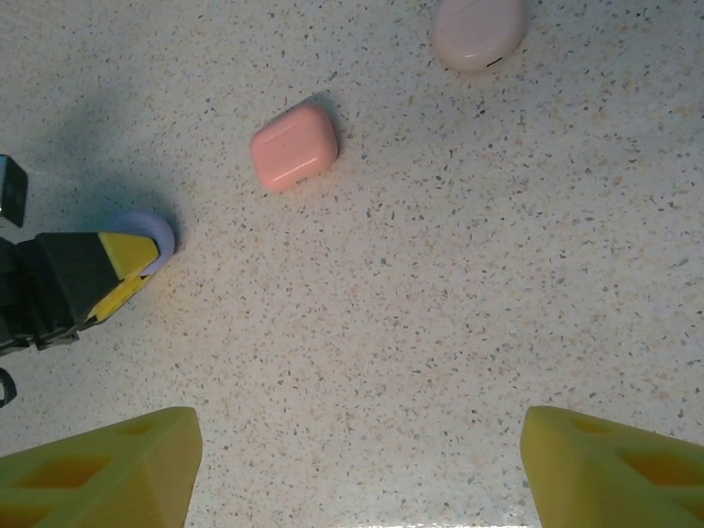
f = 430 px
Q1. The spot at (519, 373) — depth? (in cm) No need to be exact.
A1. 23

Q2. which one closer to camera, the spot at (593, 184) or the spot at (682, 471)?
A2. spot at (682, 471)

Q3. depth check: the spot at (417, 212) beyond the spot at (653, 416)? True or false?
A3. True

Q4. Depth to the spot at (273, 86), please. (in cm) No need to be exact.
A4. 30

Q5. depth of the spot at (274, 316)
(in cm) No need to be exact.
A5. 30

